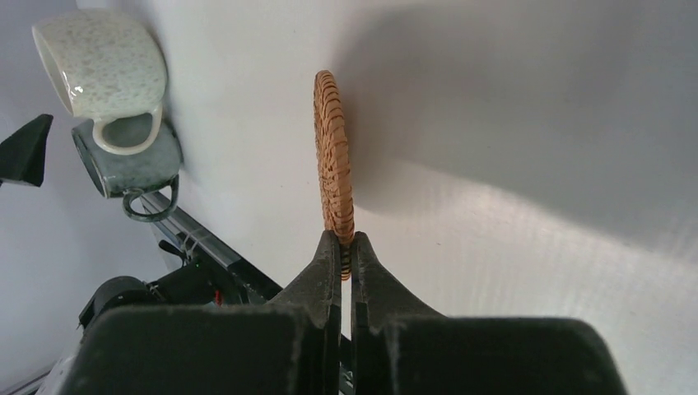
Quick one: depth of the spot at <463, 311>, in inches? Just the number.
7.3
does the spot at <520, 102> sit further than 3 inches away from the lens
Yes.
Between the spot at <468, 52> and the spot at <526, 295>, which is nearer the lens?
spot at <468, 52>
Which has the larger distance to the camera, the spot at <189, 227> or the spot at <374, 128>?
spot at <189, 227>
